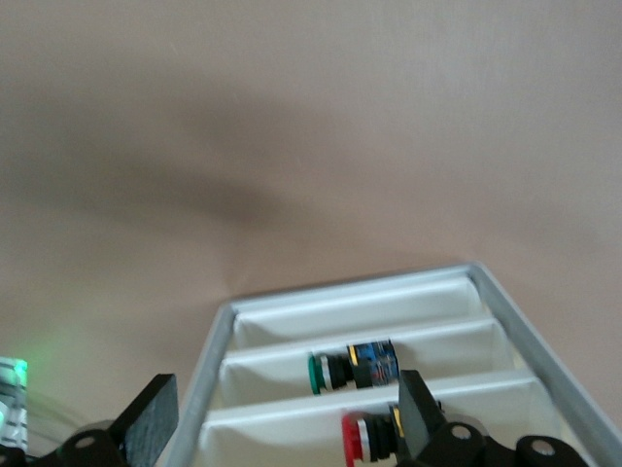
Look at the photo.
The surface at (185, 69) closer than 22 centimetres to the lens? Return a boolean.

False

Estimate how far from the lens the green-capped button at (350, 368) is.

About 33.2 centimetres.

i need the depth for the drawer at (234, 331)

About 39.8 centimetres.

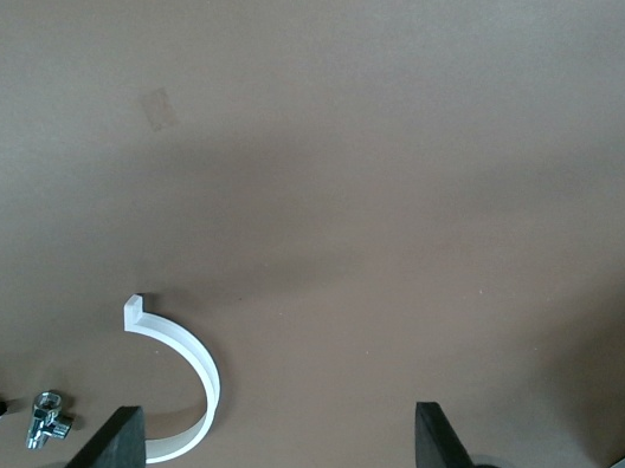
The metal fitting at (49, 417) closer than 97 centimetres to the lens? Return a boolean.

True

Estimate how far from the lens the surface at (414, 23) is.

About 33.9 centimetres.

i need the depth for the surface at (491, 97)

About 35.5 centimetres.

